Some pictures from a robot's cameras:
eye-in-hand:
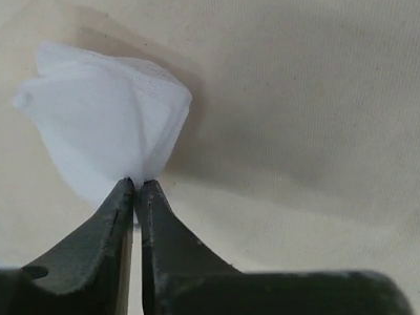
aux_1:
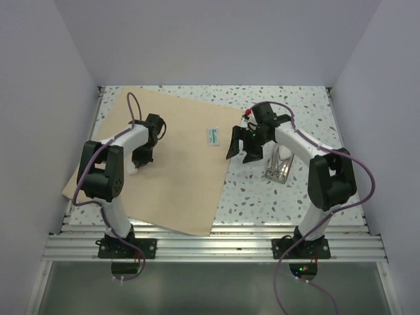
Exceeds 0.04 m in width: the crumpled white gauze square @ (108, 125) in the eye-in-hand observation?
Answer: Yes
